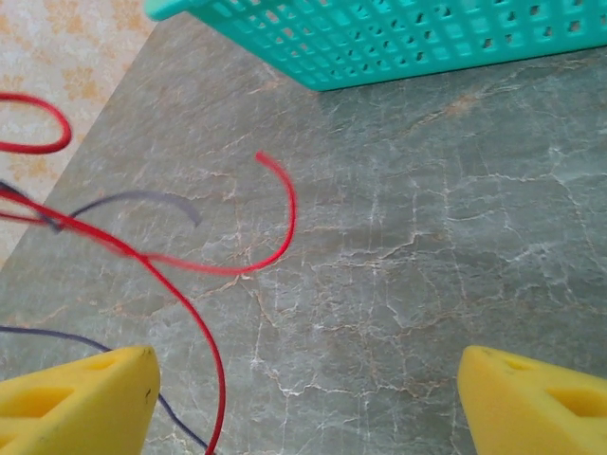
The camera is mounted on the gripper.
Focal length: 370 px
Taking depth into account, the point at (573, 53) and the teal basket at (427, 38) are 6.2 centimeters apart.
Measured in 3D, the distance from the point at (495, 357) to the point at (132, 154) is 40.5 centimeters.
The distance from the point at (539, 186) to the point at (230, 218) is 17.6 centimeters.
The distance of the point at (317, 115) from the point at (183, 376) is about 17.9 centimeters.
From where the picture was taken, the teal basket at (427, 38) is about 16.9 centimeters away.
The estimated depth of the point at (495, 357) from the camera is 8.2 centimeters.
